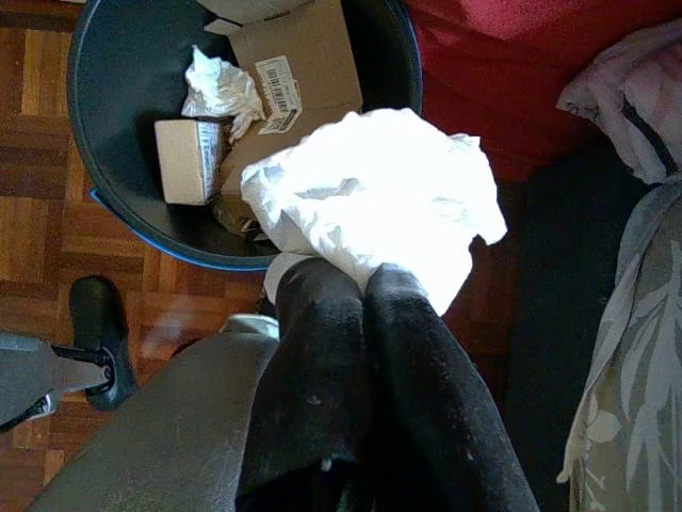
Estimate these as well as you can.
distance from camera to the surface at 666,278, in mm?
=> 343 mm
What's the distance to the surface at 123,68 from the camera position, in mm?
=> 430 mm
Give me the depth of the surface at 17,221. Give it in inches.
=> 25 in
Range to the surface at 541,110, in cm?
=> 46 cm
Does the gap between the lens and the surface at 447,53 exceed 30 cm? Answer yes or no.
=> yes
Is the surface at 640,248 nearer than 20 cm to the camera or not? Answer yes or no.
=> no
